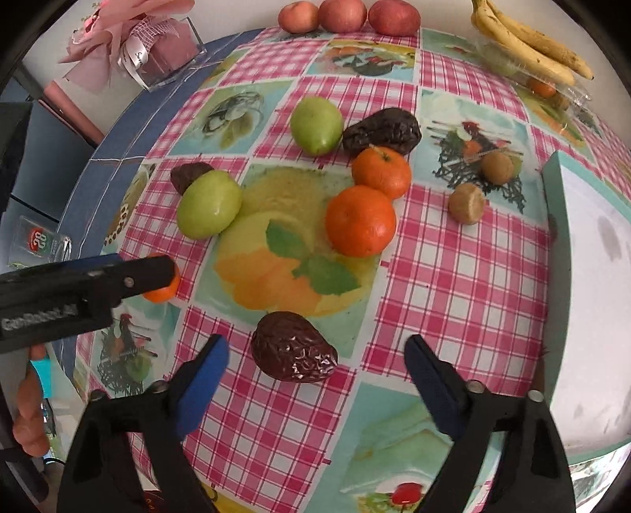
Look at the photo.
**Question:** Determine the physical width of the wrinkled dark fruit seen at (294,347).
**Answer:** about 4.3 cm

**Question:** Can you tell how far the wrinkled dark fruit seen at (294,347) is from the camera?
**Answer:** about 10.9 cm

